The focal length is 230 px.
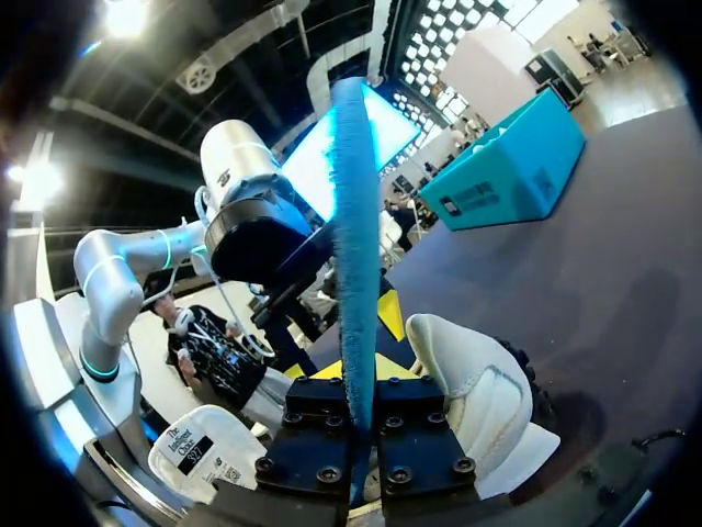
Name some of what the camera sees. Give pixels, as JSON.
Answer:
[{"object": "insole", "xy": [353, 208]}, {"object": "sneaker", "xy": [482, 405]}]

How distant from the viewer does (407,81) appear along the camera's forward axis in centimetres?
534.7

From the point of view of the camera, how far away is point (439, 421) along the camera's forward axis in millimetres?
62

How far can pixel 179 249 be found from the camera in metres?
0.444

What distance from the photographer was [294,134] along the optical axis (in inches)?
206.62

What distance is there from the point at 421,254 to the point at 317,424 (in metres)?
0.649

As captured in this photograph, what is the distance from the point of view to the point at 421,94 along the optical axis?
5496 mm

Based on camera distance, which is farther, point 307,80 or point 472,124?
point 472,124

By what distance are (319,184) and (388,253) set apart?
1306 millimetres

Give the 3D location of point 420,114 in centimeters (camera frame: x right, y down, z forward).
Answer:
(169.6, -485.2, 590.0)

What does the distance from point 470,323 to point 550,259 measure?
0.129 metres

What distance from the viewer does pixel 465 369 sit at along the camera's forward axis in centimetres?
8.9

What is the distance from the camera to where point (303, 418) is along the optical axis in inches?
2.54

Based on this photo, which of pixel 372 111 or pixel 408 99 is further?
pixel 408 99

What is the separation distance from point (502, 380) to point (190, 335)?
5.179 ft

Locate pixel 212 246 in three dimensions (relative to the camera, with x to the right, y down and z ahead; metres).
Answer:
(-0.112, -0.017, 0.141)

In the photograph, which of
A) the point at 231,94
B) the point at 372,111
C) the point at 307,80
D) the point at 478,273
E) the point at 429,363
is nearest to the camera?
the point at 429,363

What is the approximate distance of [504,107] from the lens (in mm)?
3674
